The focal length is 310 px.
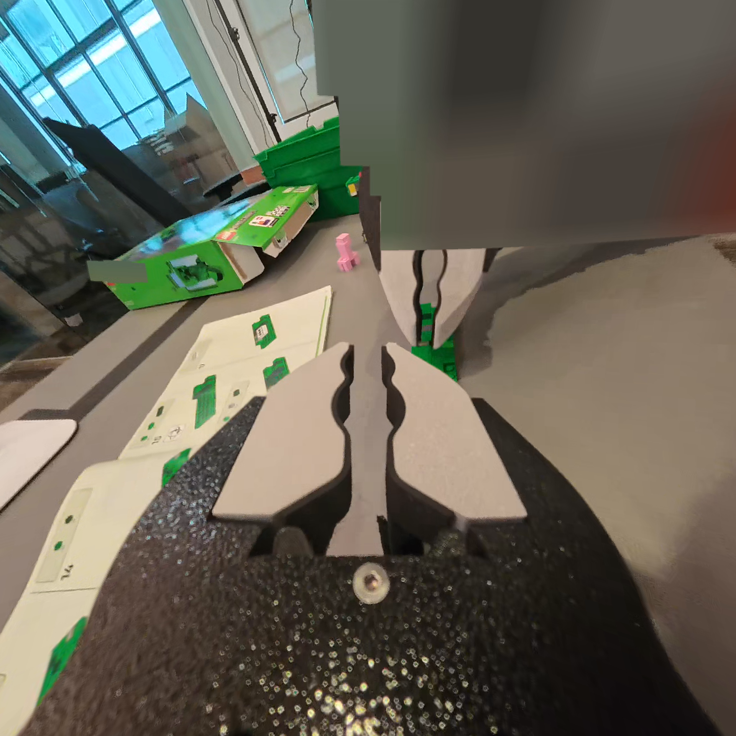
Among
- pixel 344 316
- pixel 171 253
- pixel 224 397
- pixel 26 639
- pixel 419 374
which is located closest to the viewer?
pixel 419 374

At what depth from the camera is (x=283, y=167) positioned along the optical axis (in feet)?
1.761

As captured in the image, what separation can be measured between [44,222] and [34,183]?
1.358 meters

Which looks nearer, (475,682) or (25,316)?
(475,682)

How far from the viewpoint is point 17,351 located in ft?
9.422

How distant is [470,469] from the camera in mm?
73

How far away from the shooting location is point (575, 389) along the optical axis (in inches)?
7.21

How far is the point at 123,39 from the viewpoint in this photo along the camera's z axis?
336.2 centimetres

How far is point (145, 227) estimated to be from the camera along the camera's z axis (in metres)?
3.044

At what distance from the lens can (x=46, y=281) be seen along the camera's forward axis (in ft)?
8.249

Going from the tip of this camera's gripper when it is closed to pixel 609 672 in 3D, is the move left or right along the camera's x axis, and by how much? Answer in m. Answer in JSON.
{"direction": "right", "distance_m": 0.032}

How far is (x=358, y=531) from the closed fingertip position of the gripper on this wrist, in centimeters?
9.7

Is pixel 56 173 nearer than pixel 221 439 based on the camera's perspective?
No

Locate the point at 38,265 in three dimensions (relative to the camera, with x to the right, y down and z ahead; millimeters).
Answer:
(-2732, -848, 2563)

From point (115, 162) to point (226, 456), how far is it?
53.33 inches

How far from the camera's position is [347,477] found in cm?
7.3

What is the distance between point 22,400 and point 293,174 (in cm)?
52.3

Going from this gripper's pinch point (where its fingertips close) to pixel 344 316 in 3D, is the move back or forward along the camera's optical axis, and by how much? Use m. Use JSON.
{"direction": "forward", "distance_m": 0.177}

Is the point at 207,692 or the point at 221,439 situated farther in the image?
the point at 221,439

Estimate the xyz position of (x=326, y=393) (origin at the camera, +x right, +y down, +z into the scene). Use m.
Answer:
(-0.013, 0.008, 0.097)

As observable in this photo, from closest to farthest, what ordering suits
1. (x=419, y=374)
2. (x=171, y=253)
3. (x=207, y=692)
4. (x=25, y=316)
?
(x=207, y=692), (x=419, y=374), (x=171, y=253), (x=25, y=316)

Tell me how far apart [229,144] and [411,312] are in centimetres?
462.6

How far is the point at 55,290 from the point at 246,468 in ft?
10.309

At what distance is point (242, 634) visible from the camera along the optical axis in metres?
0.044

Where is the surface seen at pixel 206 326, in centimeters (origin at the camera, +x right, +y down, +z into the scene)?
(-20.9, -5.3, 39.9)

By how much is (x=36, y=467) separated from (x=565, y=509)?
16.36 inches

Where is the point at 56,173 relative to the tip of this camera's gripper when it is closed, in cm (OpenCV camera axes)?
(-362.3, -224.7, 344.4)
